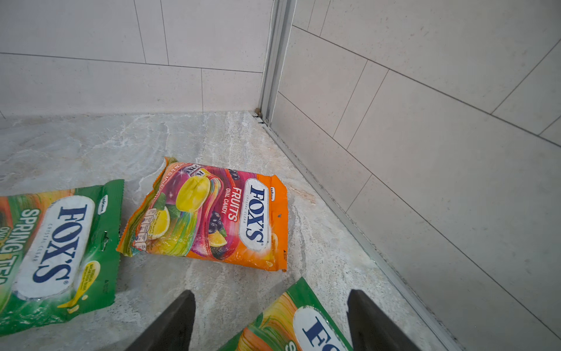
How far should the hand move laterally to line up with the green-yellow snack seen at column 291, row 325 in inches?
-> 0.8 inches right
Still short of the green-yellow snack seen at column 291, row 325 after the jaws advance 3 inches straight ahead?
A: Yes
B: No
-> B: No
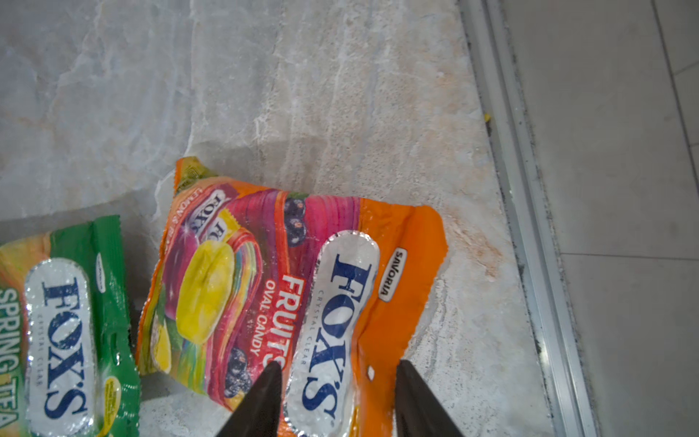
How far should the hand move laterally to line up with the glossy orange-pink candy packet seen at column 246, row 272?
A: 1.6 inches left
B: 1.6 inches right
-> A: 1.6 inches left
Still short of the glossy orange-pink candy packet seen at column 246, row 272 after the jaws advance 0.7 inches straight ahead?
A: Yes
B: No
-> A: Yes
